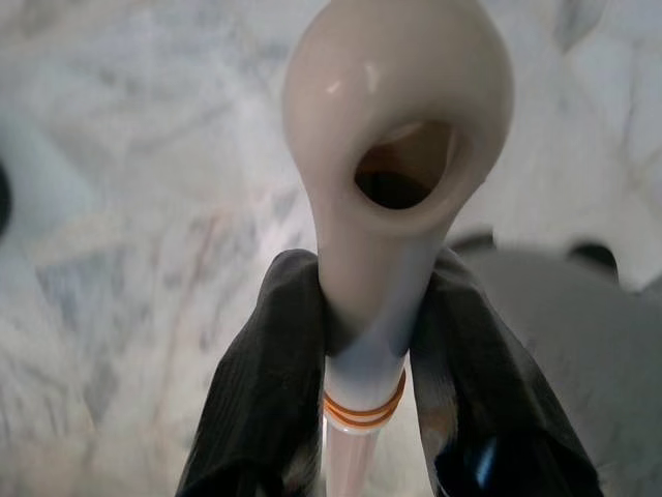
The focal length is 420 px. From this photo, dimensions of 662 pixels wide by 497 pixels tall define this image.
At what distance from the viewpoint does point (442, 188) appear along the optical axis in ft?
0.21

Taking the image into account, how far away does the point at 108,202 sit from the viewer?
0.68 m

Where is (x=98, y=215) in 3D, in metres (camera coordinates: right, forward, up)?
(-0.380, 0.680, 0.052)

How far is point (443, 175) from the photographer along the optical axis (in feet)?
0.21

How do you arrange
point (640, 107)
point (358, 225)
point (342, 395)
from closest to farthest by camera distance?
point (358, 225) → point (342, 395) → point (640, 107)

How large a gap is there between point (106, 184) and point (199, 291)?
0.743ft

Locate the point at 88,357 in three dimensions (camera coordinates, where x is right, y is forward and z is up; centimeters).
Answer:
(-41.2, 70.5, -18.3)

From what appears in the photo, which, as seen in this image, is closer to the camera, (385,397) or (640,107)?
(385,397)

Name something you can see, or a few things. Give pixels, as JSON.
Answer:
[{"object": "cream broom handle", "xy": [398, 123]}]

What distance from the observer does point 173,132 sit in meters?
0.66

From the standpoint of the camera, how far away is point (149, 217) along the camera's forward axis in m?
0.67

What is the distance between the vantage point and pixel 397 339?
8.4 cm

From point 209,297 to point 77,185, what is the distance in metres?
0.28

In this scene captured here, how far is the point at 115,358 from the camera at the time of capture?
70.1 cm

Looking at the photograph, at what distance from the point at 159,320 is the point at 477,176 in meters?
0.70

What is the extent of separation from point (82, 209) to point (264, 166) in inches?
12.20

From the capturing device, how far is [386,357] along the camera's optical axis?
88 millimetres

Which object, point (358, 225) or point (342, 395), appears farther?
point (342, 395)
